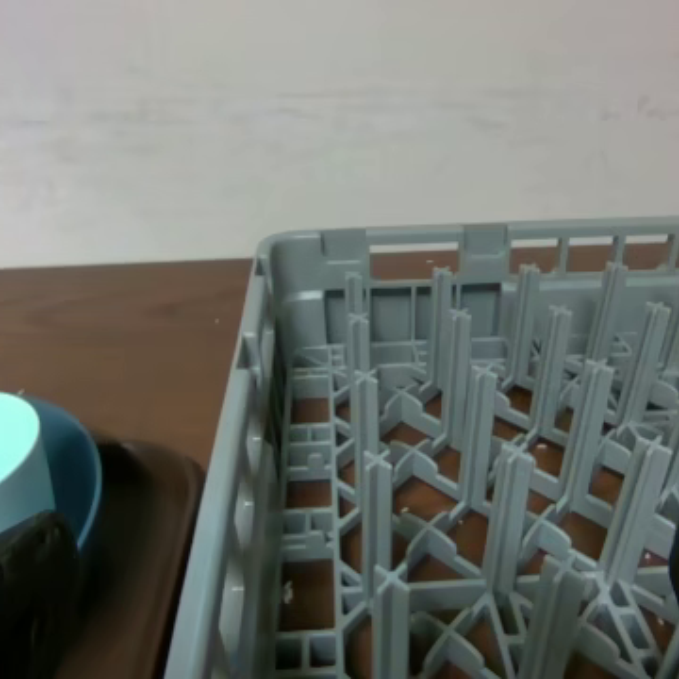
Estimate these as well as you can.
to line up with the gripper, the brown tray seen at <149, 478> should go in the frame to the right.
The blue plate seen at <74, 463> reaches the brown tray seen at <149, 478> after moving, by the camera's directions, 2.2 centimeters right, 1.8 centimeters down and 4.5 centimeters forward.
